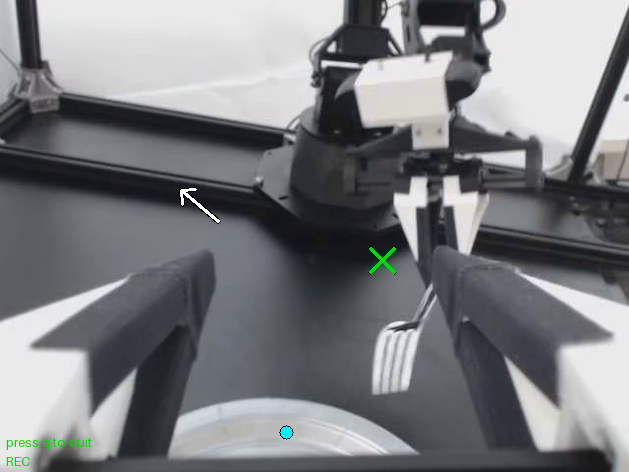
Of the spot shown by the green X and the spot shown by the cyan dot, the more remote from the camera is the spot shown by the green X.
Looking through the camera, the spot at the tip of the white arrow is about 0.698 m away.
